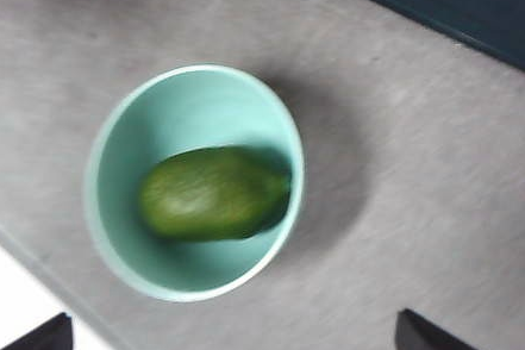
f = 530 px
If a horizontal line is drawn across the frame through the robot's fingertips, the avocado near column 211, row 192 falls above it.
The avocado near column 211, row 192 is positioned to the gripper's left.
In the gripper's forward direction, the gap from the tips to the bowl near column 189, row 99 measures 20 cm.
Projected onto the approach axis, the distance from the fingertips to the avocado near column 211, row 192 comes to 16 cm.
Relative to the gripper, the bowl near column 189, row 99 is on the left.
